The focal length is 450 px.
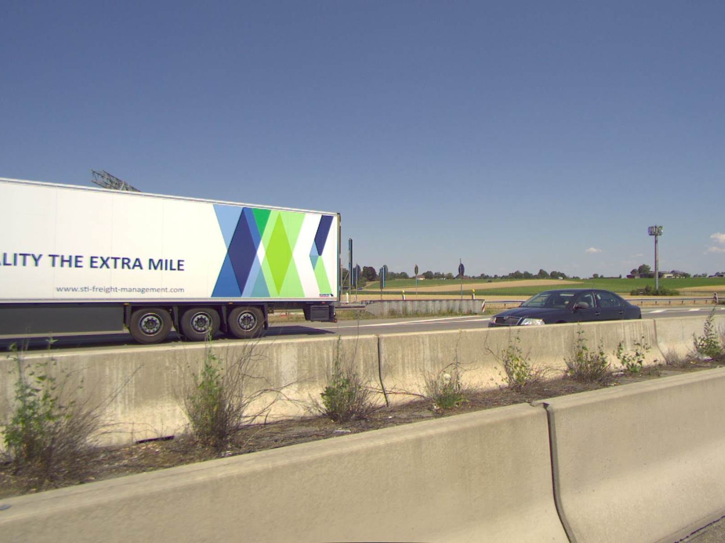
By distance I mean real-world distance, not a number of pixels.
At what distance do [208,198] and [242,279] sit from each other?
248 cm

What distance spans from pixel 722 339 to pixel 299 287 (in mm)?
11049

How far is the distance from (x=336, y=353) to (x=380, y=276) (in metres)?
31.0

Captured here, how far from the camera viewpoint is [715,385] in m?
3.18

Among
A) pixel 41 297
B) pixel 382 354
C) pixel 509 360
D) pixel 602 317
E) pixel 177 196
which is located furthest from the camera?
pixel 177 196

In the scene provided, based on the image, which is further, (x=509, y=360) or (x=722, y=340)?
(x=722, y=340)

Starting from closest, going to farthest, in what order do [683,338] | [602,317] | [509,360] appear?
[509,360], [602,317], [683,338]

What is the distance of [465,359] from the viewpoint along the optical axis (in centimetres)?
596

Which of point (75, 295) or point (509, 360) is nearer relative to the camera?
point (509, 360)

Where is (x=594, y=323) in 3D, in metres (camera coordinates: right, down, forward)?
(3.92, 0.85, 7.40)

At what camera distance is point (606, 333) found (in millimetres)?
7506

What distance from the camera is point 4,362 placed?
28.9 feet

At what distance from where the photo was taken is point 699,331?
29.4 feet

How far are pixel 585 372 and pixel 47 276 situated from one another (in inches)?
488

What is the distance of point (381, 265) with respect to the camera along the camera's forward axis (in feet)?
118

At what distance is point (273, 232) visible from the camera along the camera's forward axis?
14.1 m

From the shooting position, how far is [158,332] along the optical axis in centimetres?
1436

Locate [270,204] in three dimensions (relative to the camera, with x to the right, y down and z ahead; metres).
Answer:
(-2.89, -2.01, 14.14)

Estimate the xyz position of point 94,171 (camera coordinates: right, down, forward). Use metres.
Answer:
(-12.37, -4.46, 21.12)

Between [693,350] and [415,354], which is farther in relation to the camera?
[693,350]

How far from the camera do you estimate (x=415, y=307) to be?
83.6 ft

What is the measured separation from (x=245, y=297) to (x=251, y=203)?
279 cm

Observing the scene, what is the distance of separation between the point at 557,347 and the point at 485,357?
154 centimetres
